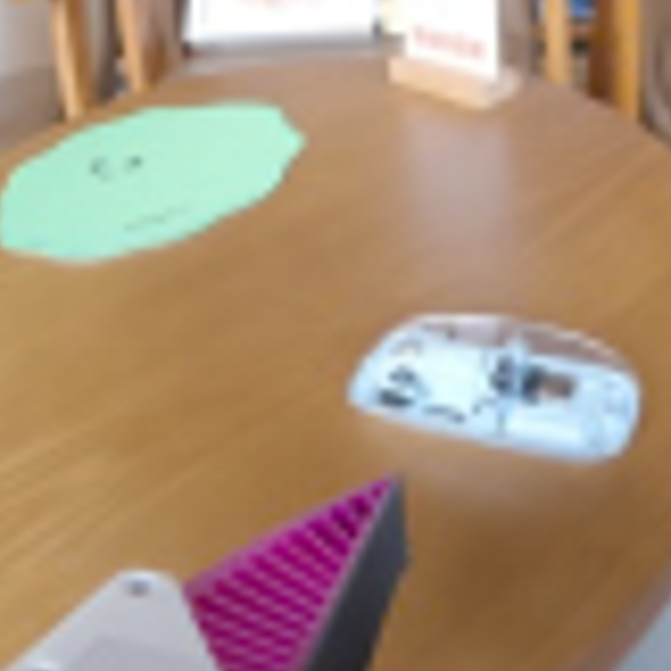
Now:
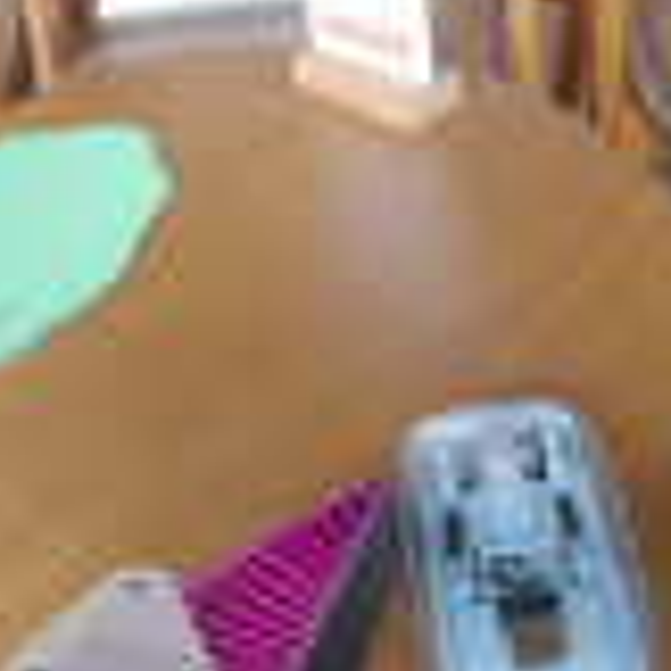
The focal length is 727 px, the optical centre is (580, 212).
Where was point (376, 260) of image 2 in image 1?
[465, 180]
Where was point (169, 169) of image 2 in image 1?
[300, 130]
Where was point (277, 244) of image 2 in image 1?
[393, 172]
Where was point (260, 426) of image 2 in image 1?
[391, 264]
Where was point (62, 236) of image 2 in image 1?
[216, 168]
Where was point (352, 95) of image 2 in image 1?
[437, 86]
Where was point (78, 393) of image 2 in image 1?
[248, 253]
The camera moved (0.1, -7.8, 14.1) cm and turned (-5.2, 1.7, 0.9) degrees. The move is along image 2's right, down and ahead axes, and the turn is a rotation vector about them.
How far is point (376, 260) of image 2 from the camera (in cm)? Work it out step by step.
Same point in image 1: (465, 180)
Lens distortion: small
Corrected for the turn = (465, 180) rotated by (5.2, -1.7, -0.9) degrees = (441, 115)
Shift in y = 115 - 260 = -145 px
Pixels from centre = 115 - 212 = -97 px
Depth = (focal length · move down - pixels from centre · move ahead) / shift = (727 · (-7.8) - (-97) · 14.1) / (-145) = (-5670.6 - (-1367.7)) / (-145) = -4302.9 / (-145) = 29.7 cm
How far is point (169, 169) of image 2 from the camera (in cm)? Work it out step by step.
Same point in image 1: (300, 130)
Lens distortion: too large to triangulate
Depth ≈ 34.5 cm
